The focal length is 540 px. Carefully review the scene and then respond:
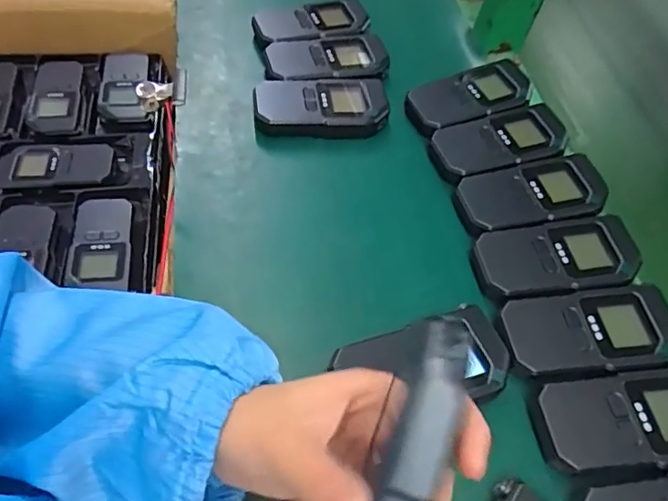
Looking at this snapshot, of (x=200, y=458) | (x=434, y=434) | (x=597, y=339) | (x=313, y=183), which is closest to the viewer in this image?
(x=434, y=434)

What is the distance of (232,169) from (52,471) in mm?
254

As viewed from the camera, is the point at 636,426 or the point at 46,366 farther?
the point at 636,426

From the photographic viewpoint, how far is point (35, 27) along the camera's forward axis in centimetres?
62.3

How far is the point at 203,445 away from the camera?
9.37 inches

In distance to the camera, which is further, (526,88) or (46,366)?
(526,88)

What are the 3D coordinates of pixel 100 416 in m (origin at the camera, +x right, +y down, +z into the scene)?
(-0.112, 0.080, 0.251)

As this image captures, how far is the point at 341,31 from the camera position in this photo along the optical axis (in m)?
0.52

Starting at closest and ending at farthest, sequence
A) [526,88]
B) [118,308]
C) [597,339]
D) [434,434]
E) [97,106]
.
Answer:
[434,434] → [118,308] → [597,339] → [526,88] → [97,106]

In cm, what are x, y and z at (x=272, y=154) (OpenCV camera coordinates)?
(-5.2, -8.1, 44.8)

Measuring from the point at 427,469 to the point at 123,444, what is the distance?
0.16 metres

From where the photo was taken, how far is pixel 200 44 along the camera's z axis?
0.53 m

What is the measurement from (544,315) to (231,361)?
22.1cm

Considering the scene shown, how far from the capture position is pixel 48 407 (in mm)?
290

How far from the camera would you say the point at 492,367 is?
1.115ft

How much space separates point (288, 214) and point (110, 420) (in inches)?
8.29

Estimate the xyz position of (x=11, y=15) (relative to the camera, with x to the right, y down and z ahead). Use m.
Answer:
(-0.379, -0.276, 0.607)

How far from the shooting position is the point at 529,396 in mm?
345

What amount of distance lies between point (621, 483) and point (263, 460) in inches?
8.30

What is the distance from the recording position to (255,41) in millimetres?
512

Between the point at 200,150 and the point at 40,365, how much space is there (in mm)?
220

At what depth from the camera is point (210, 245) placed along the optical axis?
39.9 centimetres

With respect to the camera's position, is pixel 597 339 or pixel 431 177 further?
pixel 431 177
